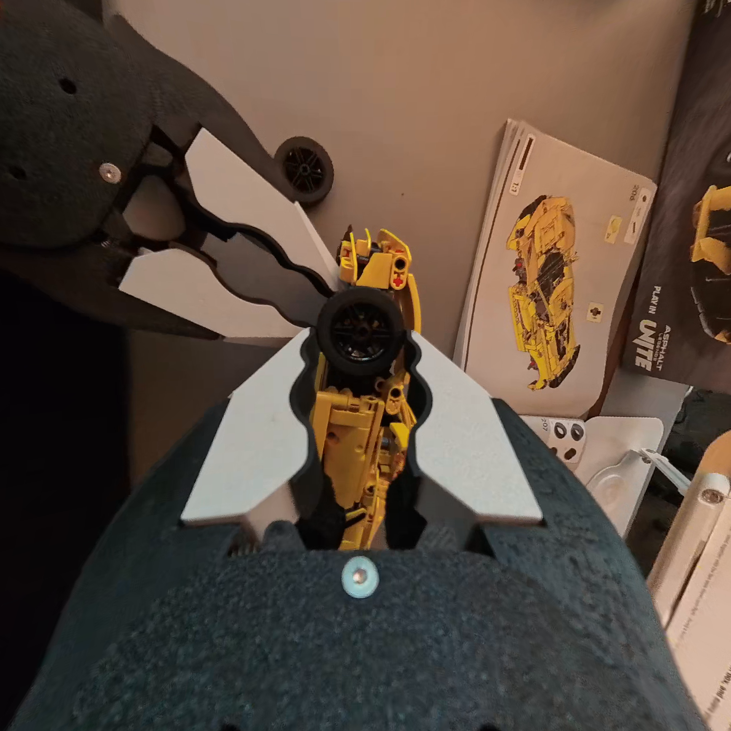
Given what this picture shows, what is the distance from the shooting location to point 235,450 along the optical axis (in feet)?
0.250

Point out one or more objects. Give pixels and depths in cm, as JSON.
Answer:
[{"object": "black wheel", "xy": [362, 330], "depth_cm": 14.8}]

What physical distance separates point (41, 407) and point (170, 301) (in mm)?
166

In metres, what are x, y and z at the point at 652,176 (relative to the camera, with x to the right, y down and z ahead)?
(0.303, -0.200, 0.324)

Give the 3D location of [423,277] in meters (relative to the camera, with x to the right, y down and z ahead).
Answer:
(0.054, -0.081, 0.281)

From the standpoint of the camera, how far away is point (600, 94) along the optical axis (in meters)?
0.284

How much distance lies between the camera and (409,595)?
1.87 inches

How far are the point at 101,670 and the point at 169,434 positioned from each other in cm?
24.5

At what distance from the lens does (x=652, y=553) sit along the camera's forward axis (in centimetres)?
155.9

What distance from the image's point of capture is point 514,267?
30.1 centimetres

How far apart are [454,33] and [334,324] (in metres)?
0.268

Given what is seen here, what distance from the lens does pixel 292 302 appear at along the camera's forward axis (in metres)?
0.253

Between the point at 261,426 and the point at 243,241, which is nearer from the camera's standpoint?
the point at 261,426

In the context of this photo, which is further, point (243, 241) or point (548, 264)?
point (548, 264)

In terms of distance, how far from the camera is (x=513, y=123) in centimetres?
25.9

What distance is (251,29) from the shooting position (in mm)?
202

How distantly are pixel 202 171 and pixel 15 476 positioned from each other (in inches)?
9.59

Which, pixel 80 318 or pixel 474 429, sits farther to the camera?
pixel 80 318
